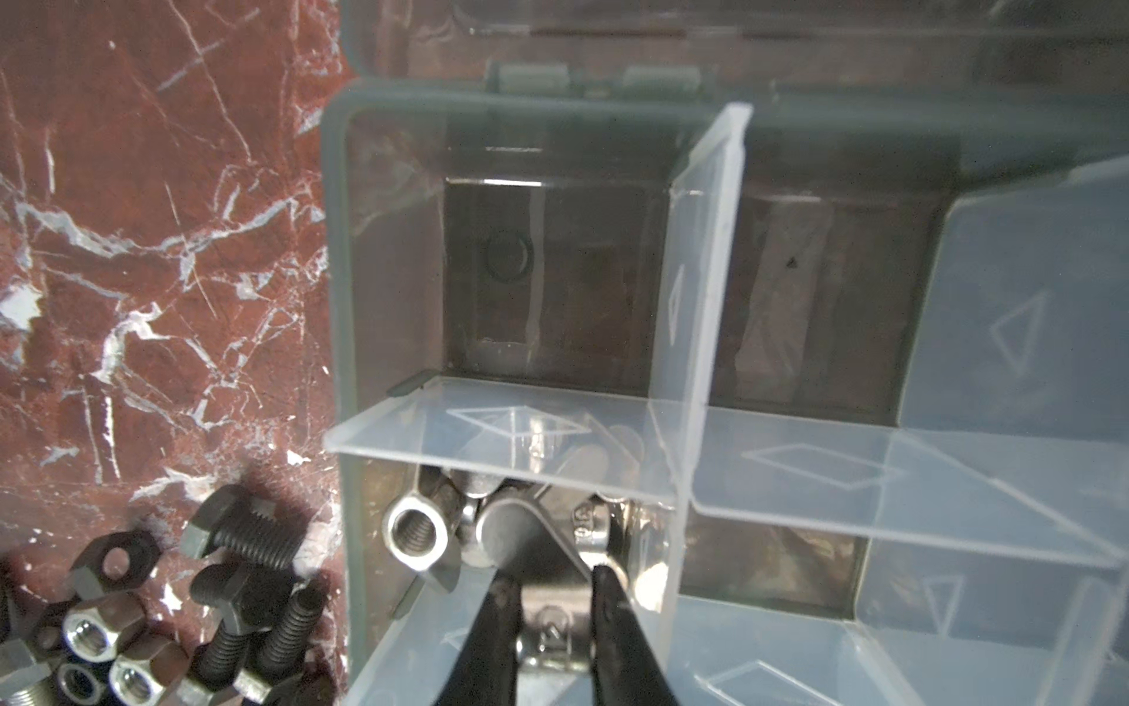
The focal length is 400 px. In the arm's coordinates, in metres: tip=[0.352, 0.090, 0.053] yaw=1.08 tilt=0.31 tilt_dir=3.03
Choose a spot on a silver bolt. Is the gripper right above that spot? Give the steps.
Silver bolt: pixel (548, 632)
Where the gripper would land: (554, 581)
Offset right in the picture ≈ 0.000 m
Offset up in the picture ≈ 0.001 m
Picture right, in the arm's axes = (cos(yaw), sin(yaw)) = (cos(1.08), sin(1.08)) = (0.471, 0.882)
Picture up, in the arm's axes = (-sin(yaw), cos(yaw)) = (-0.882, 0.471)
Move = offset right · picture right + offset up · picture up = 0.000 · (0.471, 0.882) + 0.001 · (-0.882, 0.471) = (-0.001, 0.000) m
Goal = tip + move = (0.352, 0.090) + (-0.001, 0.000) = (0.351, 0.090) m
Distance to move = √((-0.001)² + 0.000²) = 0.001 m
Lined up (within 0.02 m)? 0.001 < 0.02, so yes
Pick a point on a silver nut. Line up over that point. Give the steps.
Silver nut: pixel (417, 539)
Where the gripper would land: (554, 581)
Offset right in the picture ≈ -0.039 m
Offset up in the picture ≈ 0.002 m
Picture right, in the arm's axes = (cos(yaw), sin(yaw)) = (cos(1.08), sin(1.08)) = (0.471, 0.882)
Picture up, in the arm's axes = (-sin(yaw), cos(yaw)) = (-0.882, 0.471)
Move = offset right · picture right + offset up · picture up = -0.039 · (0.471, 0.882) + 0.002 · (-0.882, 0.471) = (-0.020, -0.033) m
Goal = tip + move = (0.352, 0.090) + (-0.020, -0.033) = (0.332, 0.057) m
Distance to move = √((-0.020)² + (-0.033)²) = 0.039 m
Lined up before the move (within 0.02 m)? 0.039 ≥ 0.02, so no
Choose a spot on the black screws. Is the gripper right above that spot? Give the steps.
Black screws: pixel (244, 539)
Where the gripper would land: (554, 581)
Offset right in the picture ≈ -0.117 m
Offset up in the picture ≈ -0.019 m, after correcting for the viewing angle (in raw pixels, the point is above the landing spot)
Picture right, in the arm's axes = (cos(yaw), sin(yaw)) = (cos(1.08), sin(1.08)) = (0.471, 0.882)
Picture up, in the arm's axes = (-sin(yaw), cos(yaw)) = (-0.882, 0.471)
Move = offset right · picture right + offset up · picture up = -0.117 · (0.471, 0.882) + (-0.019) · (-0.882, 0.471) = (-0.038, -0.112) m
Goal = tip + move = (0.352, 0.090) + (-0.038, -0.112) = (0.314, -0.022) m
Distance to move = √((-0.038)² + (-0.112)²) = 0.118 m
Lined up (within 0.02 m)? 0.118 ≥ 0.02, so no
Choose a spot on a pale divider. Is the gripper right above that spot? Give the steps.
Pale divider: pixel (507, 428)
Where the gripper would land: (554, 581)
Offset right in the picture ≈ -0.012 m
Offset up in the picture ≈ 0.035 m
Picture right, in the arm's axes = (cos(yaw), sin(yaw)) = (cos(1.08), sin(1.08)) = (0.471, 0.882)
Picture up, in the arm's axes = (-sin(yaw), cos(yaw)) = (-0.882, 0.471)
Move = offset right · picture right + offset up · picture up = -0.012 · (0.471, 0.882) + 0.035 · (-0.882, 0.471) = (-0.037, 0.006) m
Goal = tip + move = (0.352, 0.090) + (-0.037, 0.006) = (0.315, 0.096) m
Distance to move = √((-0.037)² + 0.006²) = 0.037 m
Lined up (within 0.02 m)? 0.037 ≥ 0.02, so no
